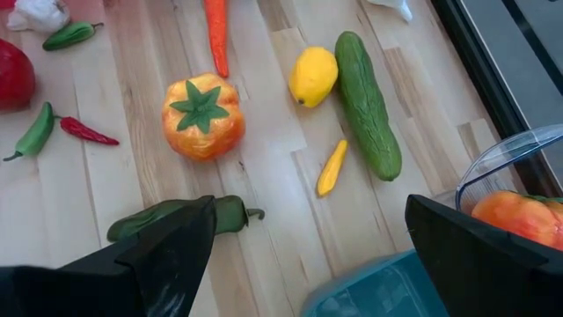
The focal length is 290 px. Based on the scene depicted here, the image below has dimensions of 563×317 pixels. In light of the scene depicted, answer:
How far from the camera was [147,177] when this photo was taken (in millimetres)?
285

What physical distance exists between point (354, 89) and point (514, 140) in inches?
5.62

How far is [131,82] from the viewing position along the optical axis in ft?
1.01

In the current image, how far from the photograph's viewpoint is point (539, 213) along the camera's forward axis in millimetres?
235

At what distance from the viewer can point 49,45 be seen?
0.994ft

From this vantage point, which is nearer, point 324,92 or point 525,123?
point 324,92

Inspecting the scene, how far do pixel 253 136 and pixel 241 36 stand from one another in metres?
0.13

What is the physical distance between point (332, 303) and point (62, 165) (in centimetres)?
29.3

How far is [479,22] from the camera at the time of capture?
37.7cm

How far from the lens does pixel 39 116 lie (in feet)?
0.92

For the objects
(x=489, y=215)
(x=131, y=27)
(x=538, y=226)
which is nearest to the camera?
(x=538, y=226)

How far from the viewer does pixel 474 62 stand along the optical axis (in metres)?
0.35

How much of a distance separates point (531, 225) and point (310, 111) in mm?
223

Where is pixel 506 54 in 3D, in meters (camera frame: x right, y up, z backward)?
(1.121, 0.538, -1.444)

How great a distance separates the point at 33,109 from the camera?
29.1cm

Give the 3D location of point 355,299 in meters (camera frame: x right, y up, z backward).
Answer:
(0.067, -0.132, -0.272)

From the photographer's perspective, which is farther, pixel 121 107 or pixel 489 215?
pixel 121 107
